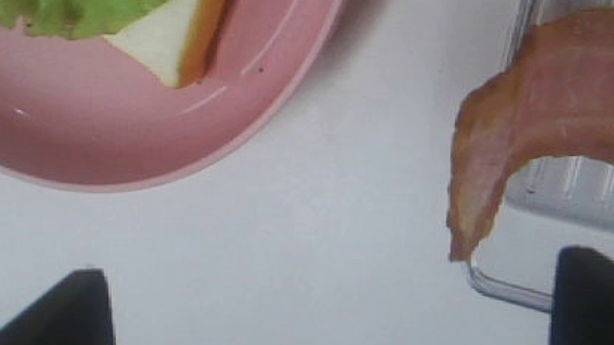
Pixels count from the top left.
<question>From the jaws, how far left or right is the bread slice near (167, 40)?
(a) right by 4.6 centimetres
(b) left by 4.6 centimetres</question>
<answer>b</answer>
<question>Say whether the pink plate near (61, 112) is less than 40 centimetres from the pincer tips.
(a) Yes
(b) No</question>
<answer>a</answer>
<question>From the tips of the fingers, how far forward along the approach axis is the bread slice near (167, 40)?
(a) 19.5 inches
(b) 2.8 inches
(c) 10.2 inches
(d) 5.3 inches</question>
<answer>d</answer>
